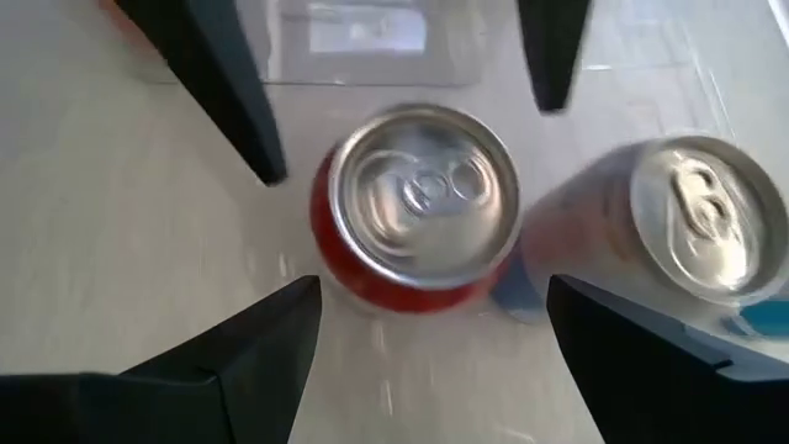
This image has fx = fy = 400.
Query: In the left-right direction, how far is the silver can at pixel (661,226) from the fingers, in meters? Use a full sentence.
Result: The left-right offset of the silver can at pixel (661,226) with respect to the end effector is 0.068 m to the right.
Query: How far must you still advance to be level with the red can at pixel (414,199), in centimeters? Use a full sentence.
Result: For the fingertips to be even with the red can at pixel (414,199), the arm must advance 0.8 cm.
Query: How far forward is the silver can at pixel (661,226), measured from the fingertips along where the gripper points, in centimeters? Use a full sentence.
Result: The fingertips would draw level with the silver can at pixel (661,226) after a forward move of 1.6 cm.
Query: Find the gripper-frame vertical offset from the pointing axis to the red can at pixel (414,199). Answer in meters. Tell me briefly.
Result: Move the gripper 0.024 m up.
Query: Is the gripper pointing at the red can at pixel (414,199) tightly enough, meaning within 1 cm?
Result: no
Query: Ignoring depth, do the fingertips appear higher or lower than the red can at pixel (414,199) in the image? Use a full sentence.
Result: The fingertips are lower in the image.
